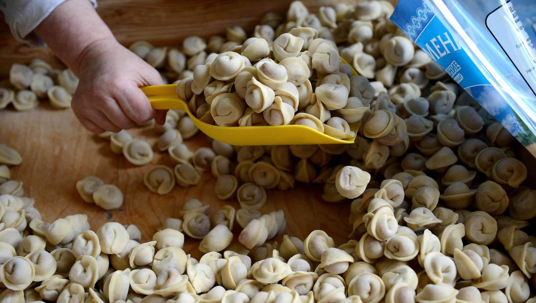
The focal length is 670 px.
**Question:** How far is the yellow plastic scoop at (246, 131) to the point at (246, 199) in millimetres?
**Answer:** approx. 137 millimeters

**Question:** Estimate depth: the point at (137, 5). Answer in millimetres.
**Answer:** approx. 966 millimeters

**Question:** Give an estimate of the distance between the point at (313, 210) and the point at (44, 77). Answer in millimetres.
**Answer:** approx. 435 millimeters

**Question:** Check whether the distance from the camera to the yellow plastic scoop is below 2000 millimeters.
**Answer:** yes

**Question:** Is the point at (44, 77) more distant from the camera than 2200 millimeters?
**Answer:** no

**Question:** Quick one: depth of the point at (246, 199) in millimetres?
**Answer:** approx. 840 millimeters

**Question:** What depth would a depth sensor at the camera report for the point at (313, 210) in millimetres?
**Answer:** approx. 840 millimeters

